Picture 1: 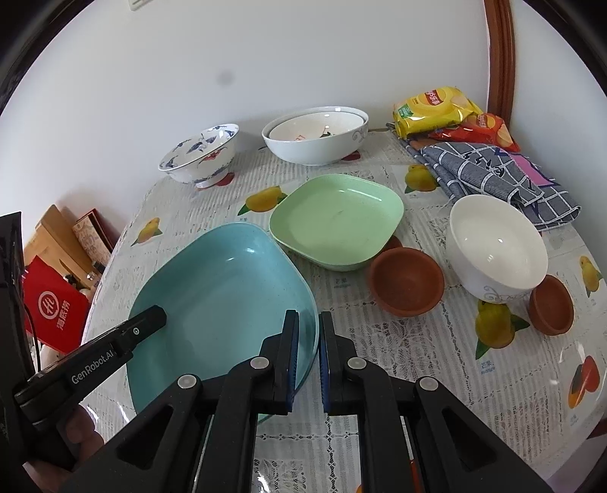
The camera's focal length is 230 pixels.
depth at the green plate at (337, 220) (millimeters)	294
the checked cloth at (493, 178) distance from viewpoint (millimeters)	206
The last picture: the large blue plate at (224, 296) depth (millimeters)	165
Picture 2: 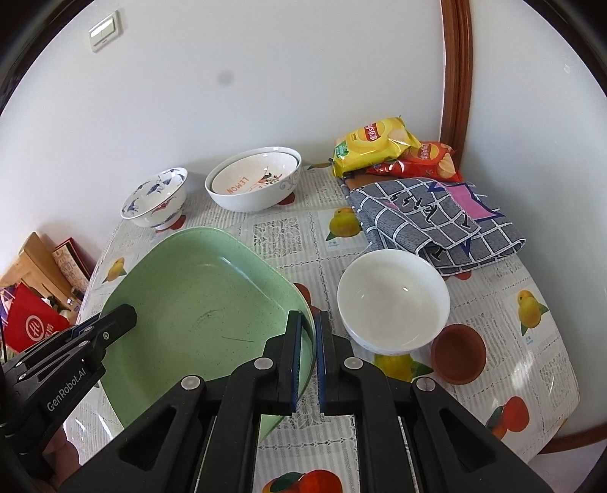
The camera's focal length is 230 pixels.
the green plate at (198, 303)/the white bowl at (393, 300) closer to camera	green plate
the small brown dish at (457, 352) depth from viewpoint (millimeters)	209
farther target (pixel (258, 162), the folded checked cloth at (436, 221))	pixel (258, 162)
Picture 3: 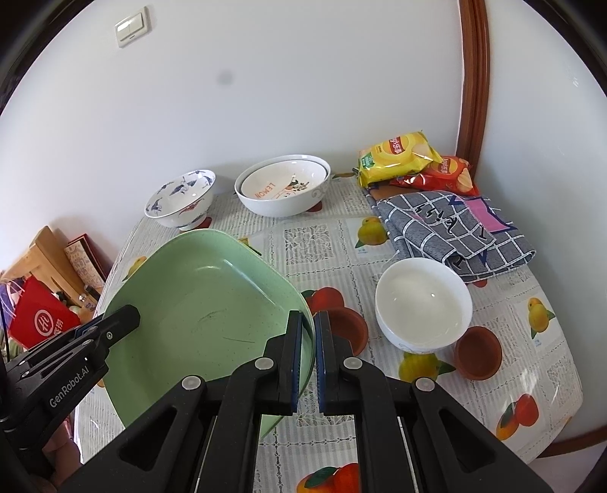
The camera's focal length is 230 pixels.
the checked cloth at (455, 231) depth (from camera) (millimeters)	342
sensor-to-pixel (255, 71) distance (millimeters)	377
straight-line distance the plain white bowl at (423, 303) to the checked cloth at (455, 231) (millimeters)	158
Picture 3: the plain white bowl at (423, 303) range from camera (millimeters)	279
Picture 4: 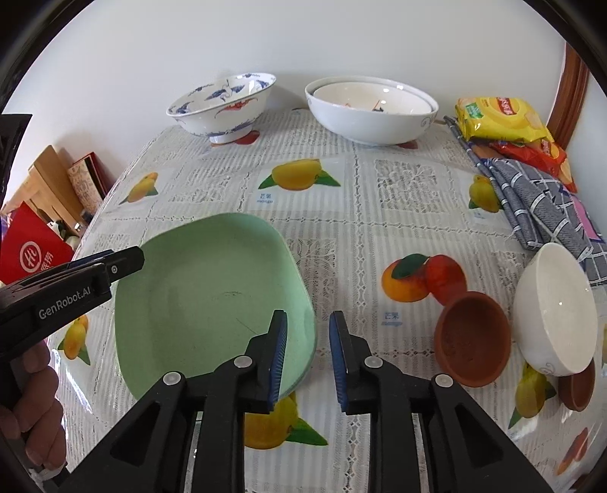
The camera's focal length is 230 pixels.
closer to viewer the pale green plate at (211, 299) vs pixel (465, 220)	pale green plate at (211, 299)
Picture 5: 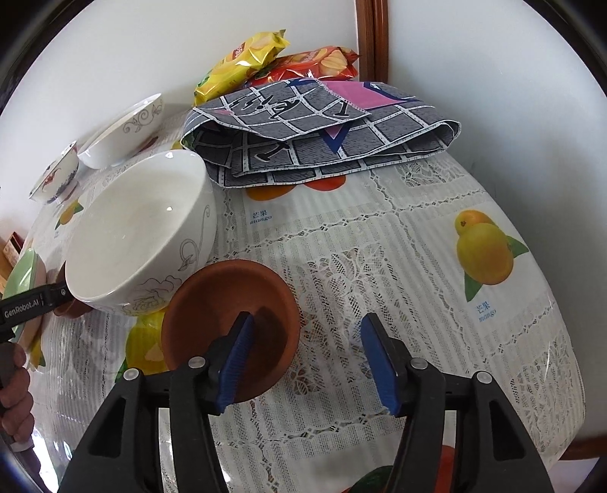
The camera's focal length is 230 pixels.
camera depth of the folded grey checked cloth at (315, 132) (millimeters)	191
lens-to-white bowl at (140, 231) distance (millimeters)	151
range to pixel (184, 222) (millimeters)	96
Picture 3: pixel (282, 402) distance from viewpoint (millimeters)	64
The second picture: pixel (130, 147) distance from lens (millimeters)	412
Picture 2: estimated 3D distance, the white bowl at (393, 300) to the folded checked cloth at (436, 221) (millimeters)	160
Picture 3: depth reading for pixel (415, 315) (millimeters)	279
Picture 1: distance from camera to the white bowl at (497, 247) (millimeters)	203
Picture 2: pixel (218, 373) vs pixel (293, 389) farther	pixel (218, 373)
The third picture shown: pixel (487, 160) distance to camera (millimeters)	467
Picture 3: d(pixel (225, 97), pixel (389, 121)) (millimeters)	397
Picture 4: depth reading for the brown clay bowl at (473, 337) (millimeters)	143
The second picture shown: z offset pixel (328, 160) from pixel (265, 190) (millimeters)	185
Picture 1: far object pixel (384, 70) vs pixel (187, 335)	pixel (384, 70)
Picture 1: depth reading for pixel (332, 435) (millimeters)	149
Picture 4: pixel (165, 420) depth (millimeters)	44
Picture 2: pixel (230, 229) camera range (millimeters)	403
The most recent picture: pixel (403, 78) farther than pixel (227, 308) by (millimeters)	231
